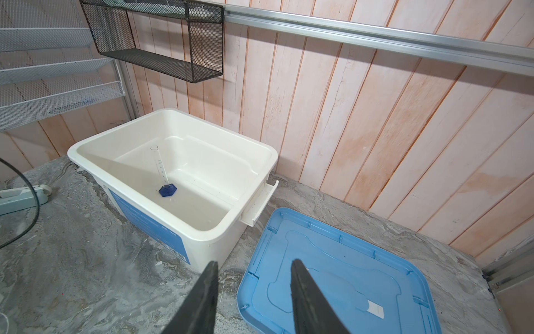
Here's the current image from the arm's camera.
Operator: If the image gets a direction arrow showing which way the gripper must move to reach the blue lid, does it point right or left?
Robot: right
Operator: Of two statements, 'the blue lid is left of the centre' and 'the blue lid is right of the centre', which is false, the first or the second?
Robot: the first
